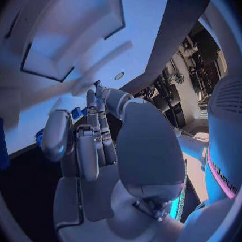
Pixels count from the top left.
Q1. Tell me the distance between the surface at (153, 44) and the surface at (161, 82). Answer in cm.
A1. 48.5

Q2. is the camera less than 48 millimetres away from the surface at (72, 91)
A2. no

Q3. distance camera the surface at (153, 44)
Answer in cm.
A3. 11.0

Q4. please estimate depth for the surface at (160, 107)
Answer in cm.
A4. 135.0

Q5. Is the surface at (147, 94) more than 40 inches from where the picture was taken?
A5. yes

